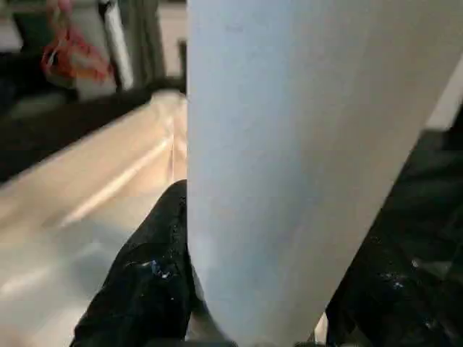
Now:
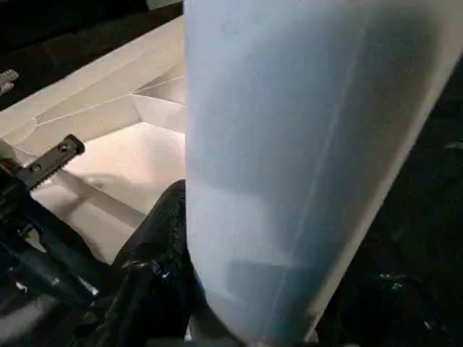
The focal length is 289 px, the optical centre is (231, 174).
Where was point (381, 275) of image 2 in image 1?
on the gripper
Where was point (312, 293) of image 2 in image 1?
on the gripper
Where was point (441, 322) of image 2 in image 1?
on the gripper
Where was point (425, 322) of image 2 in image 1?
on the gripper
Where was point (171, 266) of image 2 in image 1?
on the gripper
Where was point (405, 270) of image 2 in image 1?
on the gripper
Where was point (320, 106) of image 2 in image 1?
out of view
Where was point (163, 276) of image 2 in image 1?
on the gripper
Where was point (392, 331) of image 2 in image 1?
on the gripper
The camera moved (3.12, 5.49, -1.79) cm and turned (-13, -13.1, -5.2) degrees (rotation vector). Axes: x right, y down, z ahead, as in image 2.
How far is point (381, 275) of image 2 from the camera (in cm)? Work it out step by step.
In image 1: it moves with the camera, so can't triangulate
Depth by eye ≈ 6.3 cm
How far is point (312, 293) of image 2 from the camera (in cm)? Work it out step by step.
In image 1: it moves with the camera, so can't triangulate
Depth by eye ≈ 6.7 cm
